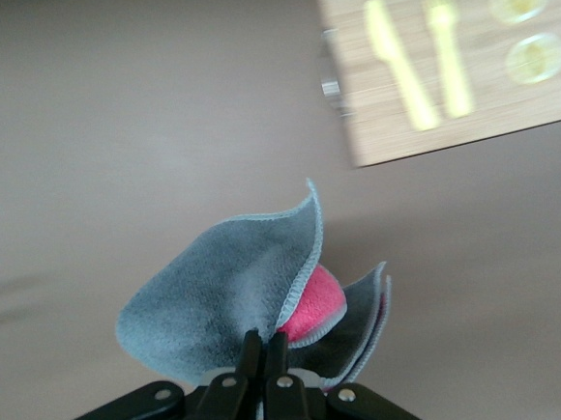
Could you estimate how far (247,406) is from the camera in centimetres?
11.8

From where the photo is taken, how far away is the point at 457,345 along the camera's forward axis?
51.2 centimetres

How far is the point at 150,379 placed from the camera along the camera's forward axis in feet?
1.624

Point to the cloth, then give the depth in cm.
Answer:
[228, 299], 17.4 cm

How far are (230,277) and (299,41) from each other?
39.1 cm

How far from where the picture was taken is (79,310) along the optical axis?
48.4 cm

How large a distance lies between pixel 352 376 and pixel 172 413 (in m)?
0.086

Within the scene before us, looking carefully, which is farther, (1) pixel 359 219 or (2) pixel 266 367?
(1) pixel 359 219

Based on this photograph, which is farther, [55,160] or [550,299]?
[550,299]

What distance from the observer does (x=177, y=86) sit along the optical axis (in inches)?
18.74

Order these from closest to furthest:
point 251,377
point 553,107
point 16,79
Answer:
point 251,377
point 16,79
point 553,107

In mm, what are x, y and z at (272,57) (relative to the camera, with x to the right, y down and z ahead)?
(-10, -196, 480)

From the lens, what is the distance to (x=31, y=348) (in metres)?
0.483

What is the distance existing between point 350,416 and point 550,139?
21.95 inches

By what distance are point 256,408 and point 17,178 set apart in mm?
481

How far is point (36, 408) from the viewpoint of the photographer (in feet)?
1.601

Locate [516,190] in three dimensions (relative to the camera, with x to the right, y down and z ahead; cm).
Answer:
(32.4, -2.7, 50.5)

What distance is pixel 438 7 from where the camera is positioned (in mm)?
481
